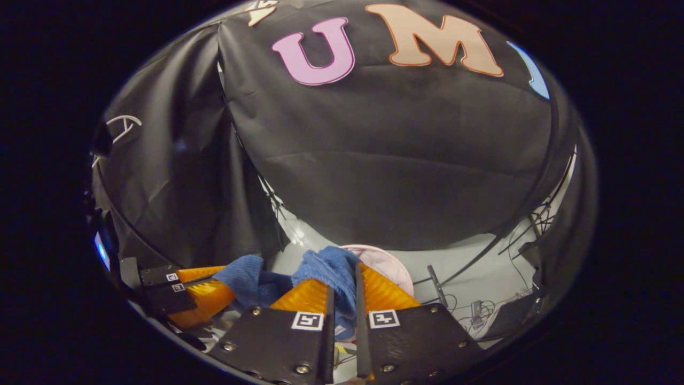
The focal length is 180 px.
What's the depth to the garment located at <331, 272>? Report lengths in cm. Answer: Depth: 11.3 cm.
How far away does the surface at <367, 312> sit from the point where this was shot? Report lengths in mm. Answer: It's roughly 72 mm from the lens.
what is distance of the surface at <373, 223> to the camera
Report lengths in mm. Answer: About 671 mm.
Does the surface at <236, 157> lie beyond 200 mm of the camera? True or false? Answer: true
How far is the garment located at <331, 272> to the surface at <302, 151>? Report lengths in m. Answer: They're about 0.503 m apart.
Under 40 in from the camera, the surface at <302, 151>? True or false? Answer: true
